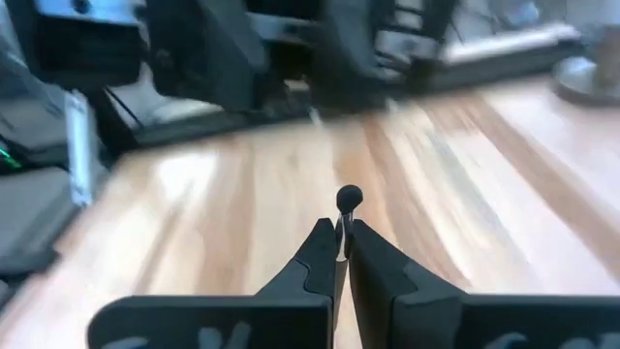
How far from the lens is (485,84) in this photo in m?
0.436

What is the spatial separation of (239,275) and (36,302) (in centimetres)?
19.4

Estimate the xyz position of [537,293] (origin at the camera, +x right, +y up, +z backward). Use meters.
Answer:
(0.150, -0.078, -0.207)

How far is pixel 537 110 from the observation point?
14.52 inches

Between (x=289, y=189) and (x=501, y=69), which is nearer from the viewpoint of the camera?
(x=289, y=189)

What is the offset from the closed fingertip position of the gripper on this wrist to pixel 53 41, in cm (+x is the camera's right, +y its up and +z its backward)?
(-11.4, 7.3, -1.6)

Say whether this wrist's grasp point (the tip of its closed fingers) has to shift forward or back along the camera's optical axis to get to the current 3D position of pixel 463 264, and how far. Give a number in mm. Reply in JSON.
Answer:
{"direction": "forward", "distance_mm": 124}

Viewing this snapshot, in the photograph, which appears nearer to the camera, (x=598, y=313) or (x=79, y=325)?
(x=598, y=313)

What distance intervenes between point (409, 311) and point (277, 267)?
0.732 ft

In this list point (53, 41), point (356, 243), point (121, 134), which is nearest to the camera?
point (356, 243)

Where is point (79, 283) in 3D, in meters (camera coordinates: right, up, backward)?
(-0.218, -0.101, -0.293)

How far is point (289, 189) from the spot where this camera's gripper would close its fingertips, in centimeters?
23.7

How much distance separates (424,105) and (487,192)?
0.182 m

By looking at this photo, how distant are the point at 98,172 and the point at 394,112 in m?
0.413

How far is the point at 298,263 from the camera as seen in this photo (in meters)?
0.073

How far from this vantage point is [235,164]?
1.324 ft

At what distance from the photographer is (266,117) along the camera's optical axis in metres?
0.463

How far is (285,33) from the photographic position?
13.2 centimetres

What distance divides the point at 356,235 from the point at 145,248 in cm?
29.0

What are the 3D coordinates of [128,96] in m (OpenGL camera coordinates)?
(-0.289, 0.126, -0.493)

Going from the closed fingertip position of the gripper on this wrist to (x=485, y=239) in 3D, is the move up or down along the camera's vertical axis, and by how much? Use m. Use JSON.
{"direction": "down", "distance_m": 0.031}

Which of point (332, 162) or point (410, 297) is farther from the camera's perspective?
point (332, 162)

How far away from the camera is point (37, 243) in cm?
35.1

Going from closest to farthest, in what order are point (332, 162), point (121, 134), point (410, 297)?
1. point (410, 297)
2. point (332, 162)
3. point (121, 134)

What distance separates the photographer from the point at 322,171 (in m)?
0.357

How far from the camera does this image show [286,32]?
132 millimetres

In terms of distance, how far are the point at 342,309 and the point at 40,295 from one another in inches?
11.17
